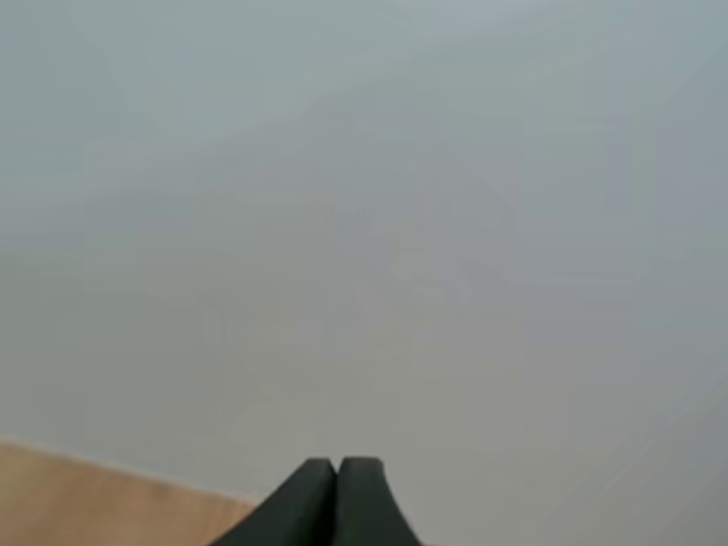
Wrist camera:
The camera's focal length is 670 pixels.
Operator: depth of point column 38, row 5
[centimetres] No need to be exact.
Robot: about 38 centimetres
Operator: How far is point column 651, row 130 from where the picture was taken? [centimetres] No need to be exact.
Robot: about 38 centimetres
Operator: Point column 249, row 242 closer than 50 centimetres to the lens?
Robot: yes
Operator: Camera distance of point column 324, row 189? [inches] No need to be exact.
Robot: about 15 inches
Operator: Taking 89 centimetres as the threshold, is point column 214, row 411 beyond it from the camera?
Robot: no
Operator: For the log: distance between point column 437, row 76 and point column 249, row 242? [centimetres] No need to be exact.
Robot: about 14 centimetres
